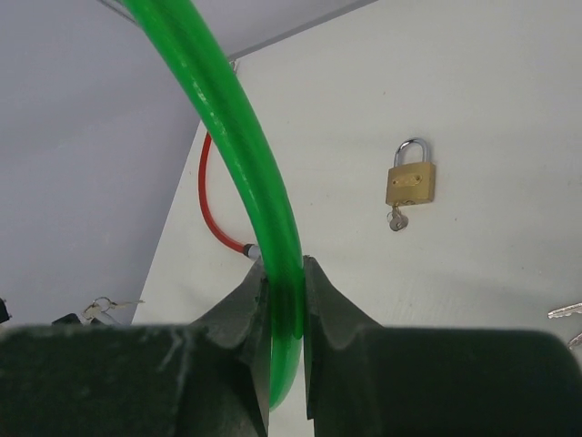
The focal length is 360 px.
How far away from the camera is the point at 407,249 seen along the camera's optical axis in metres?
0.353

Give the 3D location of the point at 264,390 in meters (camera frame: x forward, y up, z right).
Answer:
(0.087, -0.042, -0.007)

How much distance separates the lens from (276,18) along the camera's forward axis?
64.8 centimetres

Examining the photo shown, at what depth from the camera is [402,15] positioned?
0.450 metres

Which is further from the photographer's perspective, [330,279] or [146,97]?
[146,97]

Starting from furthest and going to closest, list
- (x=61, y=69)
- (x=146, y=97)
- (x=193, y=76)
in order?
(x=146, y=97) > (x=61, y=69) > (x=193, y=76)

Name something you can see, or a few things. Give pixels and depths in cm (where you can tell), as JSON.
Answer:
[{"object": "small silver key", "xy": [397, 218], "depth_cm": 37.0}, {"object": "green cable", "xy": [273, 228]}, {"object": "padlock", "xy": [411, 177], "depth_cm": 35.4}]

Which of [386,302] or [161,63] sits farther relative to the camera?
[161,63]

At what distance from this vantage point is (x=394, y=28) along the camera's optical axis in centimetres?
45.4

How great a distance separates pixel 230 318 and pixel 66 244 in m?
0.832

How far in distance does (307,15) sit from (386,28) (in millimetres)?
206

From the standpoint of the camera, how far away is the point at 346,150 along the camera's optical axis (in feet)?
1.496

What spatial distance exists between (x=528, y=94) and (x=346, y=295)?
0.258 metres

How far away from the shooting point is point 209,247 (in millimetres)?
636

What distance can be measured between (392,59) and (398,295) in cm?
29.2

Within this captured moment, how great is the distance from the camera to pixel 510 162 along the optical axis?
1.003ft

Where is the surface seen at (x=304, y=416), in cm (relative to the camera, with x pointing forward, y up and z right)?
(38.6, -21.4, 1.3)

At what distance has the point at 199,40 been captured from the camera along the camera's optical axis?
7.6 centimetres
